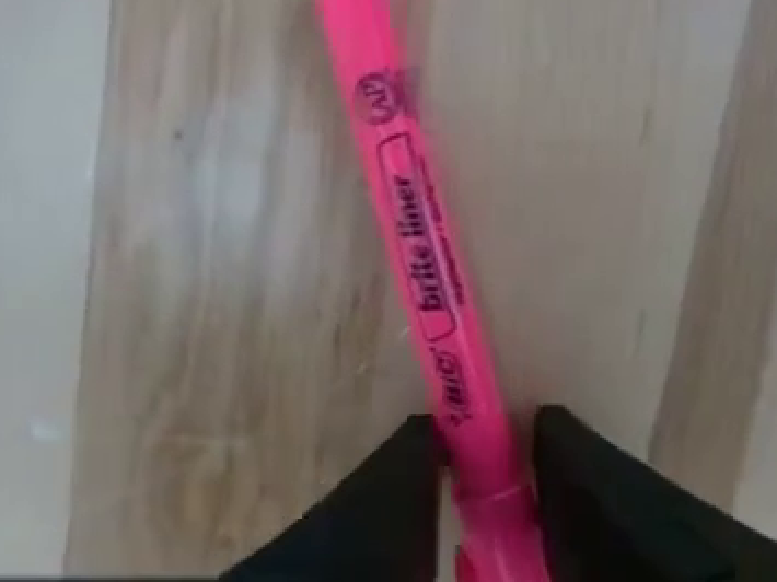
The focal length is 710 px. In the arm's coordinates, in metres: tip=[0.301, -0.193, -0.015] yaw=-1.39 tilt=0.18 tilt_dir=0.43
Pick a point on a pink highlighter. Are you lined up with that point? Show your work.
Pink highlighter: pixel (419, 296)
Spot straight below the gripper: (495, 448)
Error right in the picture ≈ -0.010 m
Error up in the picture ≈ 0.026 m
Picture right, in the arm's axes = (cos(yaw), sin(yaw)) = (cos(-1.39), sin(-1.39)) = (0.180, -0.984)
Picture up, in the arm's axes = (-sin(yaw), cos(yaw)) = (0.984, 0.180)
Move = error right × picture right + error up × picture up = -0.010 × (0.180, -0.984) + 0.026 × (0.984, 0.180) = (0.024, 0.015) m
Goal = tip + move = (0.301, -0.193) + (0.024, 0.015) = (0.325, -0.178) m
Length of the move = √(0.024² + 0.015²) = 0.028 m
Lined up (within 0.02 m)? 0.028 ≥ 0.02, so no
